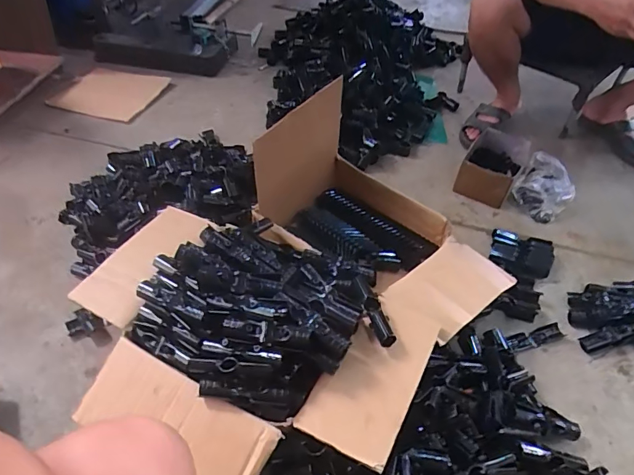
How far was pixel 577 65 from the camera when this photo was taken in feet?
4.06

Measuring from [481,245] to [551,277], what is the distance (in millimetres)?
165

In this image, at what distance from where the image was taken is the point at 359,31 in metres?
1.53

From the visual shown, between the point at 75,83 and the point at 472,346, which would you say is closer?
the point at 472,346

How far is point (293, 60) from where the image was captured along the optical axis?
59.46 inches

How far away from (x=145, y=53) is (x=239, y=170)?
701 millimetres

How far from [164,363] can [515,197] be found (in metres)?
0.91

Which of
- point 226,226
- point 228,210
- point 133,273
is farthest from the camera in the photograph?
point 228,210

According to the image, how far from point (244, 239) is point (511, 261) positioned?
1.963ft

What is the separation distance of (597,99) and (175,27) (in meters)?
1.40

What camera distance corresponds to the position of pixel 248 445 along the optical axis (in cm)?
62.6

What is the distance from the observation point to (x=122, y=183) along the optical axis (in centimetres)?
104.7

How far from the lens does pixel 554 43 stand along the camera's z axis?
1169 millimetres

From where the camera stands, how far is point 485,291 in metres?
0.81

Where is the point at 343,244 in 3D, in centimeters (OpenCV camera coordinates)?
(5.8, 1.6, 100.6)

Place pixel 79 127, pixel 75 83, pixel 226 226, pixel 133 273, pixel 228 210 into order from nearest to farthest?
pixel 133 273
pixel 226 226
pixel 228 210
pixel 79 127
pixel 75 83

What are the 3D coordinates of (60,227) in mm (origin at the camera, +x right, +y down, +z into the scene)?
(-594, -24, 1044)

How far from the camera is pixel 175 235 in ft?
2.81

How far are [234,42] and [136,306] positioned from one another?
3.806ft

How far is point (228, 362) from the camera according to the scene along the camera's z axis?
648 millimetres

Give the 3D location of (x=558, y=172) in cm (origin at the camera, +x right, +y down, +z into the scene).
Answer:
(65.8, -17.7, 122.8)

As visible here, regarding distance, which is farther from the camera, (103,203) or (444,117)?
(444,117)

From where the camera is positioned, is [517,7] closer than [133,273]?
No
